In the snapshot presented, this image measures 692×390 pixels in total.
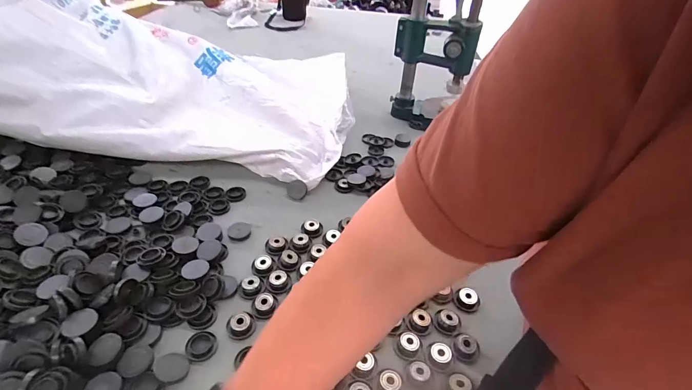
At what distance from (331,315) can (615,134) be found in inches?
7.04

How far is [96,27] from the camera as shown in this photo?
765 mm

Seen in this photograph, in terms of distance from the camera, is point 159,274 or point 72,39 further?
point 72,39

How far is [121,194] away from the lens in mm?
573

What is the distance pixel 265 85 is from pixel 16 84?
16.59 inches

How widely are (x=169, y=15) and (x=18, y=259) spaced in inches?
50.92

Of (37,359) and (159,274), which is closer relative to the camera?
(37,359)

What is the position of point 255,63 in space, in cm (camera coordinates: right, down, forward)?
(-21.9, -31.9, 87.8)

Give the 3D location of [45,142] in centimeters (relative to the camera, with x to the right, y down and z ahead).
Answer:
(-51.1, -8.9, 61.7)

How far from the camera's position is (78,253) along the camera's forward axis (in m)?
0.45

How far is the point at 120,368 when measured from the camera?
1.193ft

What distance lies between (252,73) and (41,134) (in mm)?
409

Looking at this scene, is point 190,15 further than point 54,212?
Yes

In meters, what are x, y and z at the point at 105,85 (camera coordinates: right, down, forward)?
(-0.448, -0.204, 0.673)

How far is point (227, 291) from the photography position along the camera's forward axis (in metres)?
0.45

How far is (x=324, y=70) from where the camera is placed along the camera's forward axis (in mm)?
881

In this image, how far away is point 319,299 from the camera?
231 millimetres

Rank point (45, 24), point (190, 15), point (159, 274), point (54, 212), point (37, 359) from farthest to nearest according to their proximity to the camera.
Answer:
point (190, 15)
point (45, 24)
point (54, 212)
point (159, 274)
point (37, 359)

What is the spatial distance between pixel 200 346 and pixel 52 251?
253 mm

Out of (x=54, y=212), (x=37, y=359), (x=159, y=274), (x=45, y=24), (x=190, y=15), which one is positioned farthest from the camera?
(x=190, y=15)

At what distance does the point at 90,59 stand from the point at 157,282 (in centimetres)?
52.1

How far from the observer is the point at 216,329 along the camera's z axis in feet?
1.35

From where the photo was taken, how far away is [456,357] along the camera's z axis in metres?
0.40
